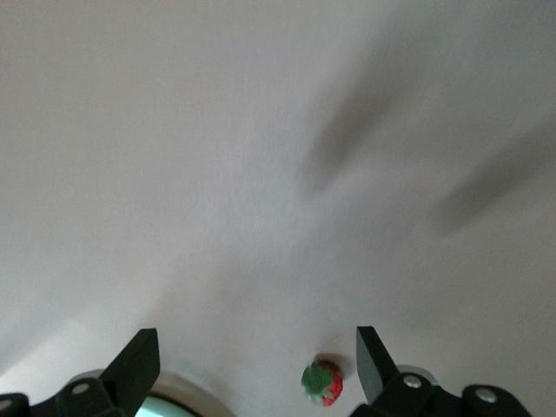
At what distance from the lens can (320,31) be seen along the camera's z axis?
15.5 centimetres

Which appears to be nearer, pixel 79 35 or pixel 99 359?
pixel 79 35

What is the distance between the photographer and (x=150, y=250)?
0.277m

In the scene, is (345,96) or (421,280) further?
(421,280)

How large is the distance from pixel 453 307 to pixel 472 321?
0.045 feet

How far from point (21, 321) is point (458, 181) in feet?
1.788

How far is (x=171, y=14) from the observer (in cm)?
17.6

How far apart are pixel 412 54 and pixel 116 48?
165 mm

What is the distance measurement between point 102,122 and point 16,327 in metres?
0.405

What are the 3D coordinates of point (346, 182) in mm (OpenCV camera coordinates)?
(37, -15, 187)

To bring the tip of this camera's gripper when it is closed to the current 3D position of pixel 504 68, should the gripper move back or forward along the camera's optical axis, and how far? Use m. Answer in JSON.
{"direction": "back", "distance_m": 0.027}

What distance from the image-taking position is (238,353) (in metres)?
0.302

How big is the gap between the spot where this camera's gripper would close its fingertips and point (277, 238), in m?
0.072

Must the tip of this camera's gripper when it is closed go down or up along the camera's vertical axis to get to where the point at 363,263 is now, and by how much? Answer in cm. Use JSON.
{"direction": "up", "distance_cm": 2.6}

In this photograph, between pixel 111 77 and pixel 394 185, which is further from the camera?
pixel 111 77

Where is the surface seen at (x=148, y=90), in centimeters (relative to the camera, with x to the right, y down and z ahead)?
(-8.1, -7.3, 20.4)

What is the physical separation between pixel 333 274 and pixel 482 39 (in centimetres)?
14.9

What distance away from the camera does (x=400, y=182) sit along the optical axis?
0.576ft

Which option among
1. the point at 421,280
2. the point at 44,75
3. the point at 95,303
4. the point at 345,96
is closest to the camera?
the point at 345,96

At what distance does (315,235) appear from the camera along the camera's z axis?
0.211 metres

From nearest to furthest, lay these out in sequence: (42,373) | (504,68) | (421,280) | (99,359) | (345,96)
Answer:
(504,68)
(345,96)
(421,280)
(99,359)
(42,373)

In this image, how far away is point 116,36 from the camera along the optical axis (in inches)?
7.59

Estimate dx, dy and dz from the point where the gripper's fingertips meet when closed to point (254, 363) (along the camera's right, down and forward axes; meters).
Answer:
(-0.013, 0.078, 0.136)

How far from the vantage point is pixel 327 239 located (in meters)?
0.209

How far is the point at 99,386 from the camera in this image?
10.5 centimetres

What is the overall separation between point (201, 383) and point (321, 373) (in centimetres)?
16.3

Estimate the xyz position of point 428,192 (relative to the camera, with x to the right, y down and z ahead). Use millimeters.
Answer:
(76, -9, 173)
